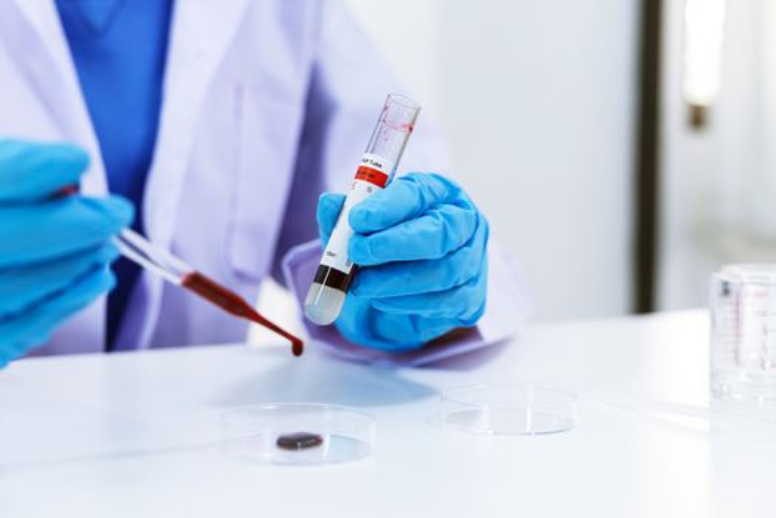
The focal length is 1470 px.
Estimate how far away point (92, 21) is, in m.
0.807
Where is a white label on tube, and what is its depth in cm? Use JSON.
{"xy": [355, 196], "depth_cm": 60.7}
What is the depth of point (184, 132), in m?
0.809
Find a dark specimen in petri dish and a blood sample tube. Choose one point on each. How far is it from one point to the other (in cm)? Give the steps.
Dark specimen in petri dish: at (299, 441), depth ≈ 56.5 cm
Blood sample tube: at (358, 193), depth ≈ 60.8 cm
Difference across the image ≈ 10.0 cm
Depth difference = 60.8 − 56.5 = 4.3 cm
Total distance = √(difference across the image² + depth difference²) = √(10.0² + 4.3²) = 10.9 cm
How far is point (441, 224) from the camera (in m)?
0.607
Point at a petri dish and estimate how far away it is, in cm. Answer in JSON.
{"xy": [297, 434], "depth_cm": 57.4}
